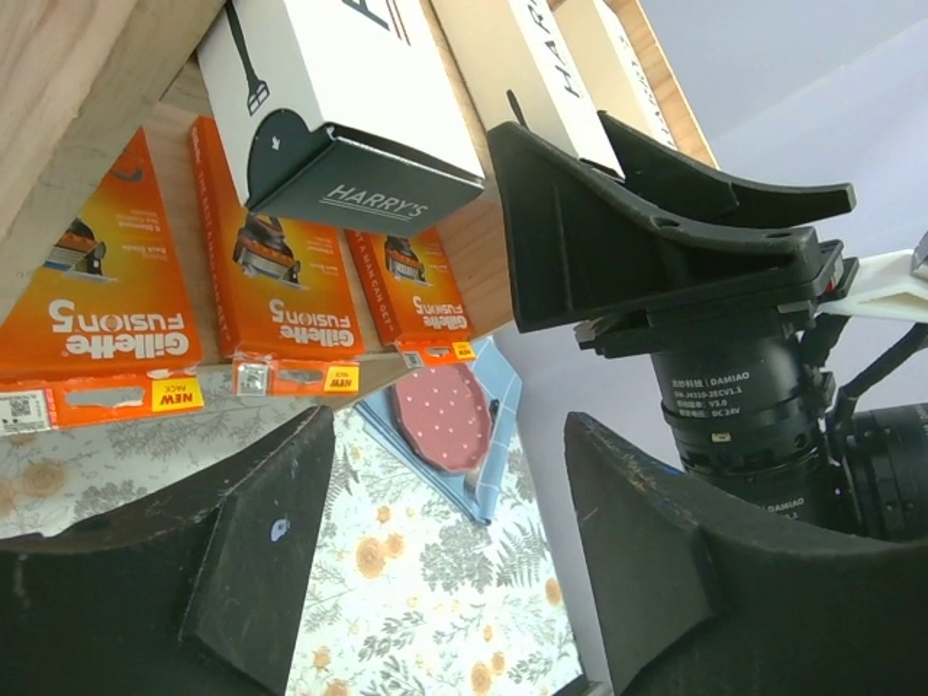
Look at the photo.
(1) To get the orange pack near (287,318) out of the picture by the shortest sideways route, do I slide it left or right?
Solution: left
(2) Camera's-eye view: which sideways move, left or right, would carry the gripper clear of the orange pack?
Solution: right
